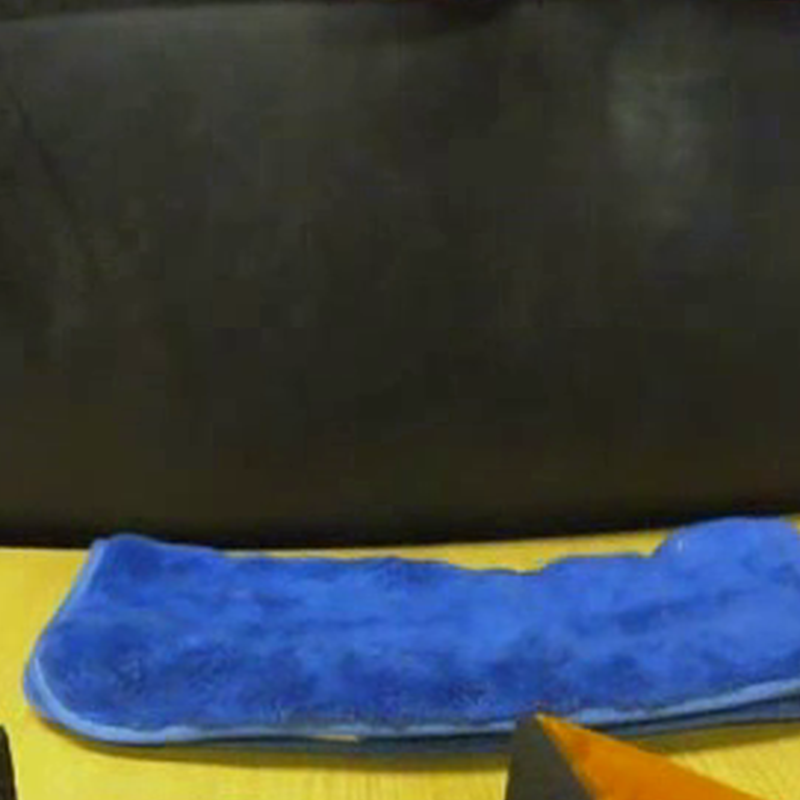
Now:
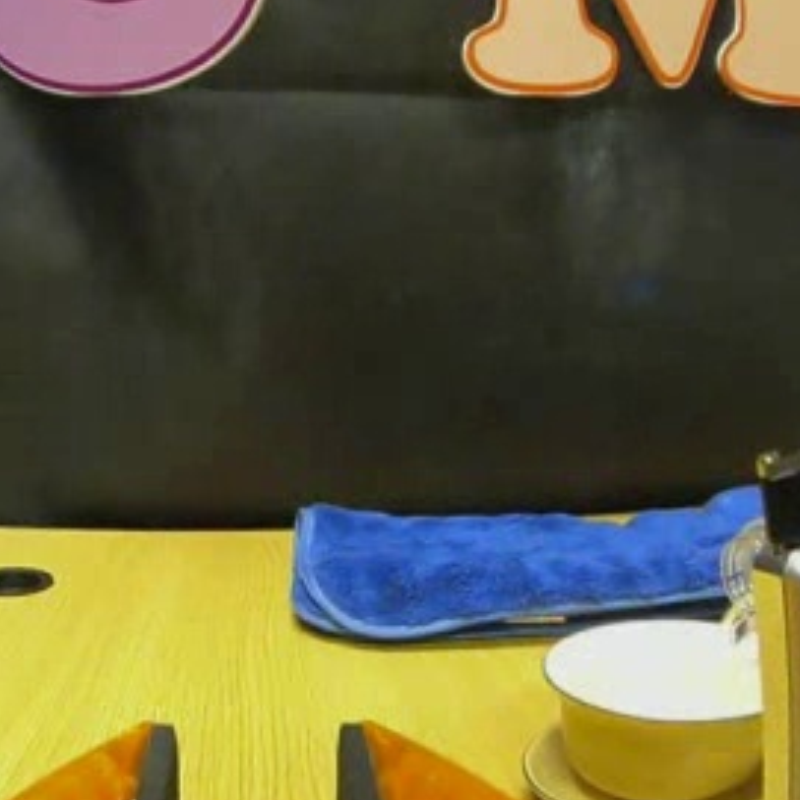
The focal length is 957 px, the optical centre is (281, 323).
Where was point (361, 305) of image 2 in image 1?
[206, 277]
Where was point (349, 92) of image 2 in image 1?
[167, 8]
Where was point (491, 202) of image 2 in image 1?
[364, 136]
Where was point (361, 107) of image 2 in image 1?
[183, 25]
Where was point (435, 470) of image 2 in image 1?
[320, 485]
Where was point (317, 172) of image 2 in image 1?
[137, 111]
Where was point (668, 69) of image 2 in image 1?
out of view
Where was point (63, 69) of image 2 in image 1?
out of view
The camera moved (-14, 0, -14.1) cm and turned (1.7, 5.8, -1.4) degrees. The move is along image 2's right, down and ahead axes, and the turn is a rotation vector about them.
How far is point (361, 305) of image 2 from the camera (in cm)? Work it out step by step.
Same point in image 1: (206, 277)
Lens distortion: small
Corrected for the turn = (206, 277) rotated by (-1.7, -5.8, 1.4) degrees = (108, 302)
Shift in x = 108 - 361 = -253 px
Pixels from centre = 108 - 281 = -173 px
Depth = (focal length · move right - pixels from centre · move ahead) / shift = (957 · (-14) - (-173) · (-14.1)) / (-253) = (-13398 - 2439.3) / (-253) = -15837.3 / (-253) = 62.6 cm
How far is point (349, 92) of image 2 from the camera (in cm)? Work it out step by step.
Same point in image 1: (167, 8)
Lens distortion: too large to triangulate
Depth ≈ 59.1 cm
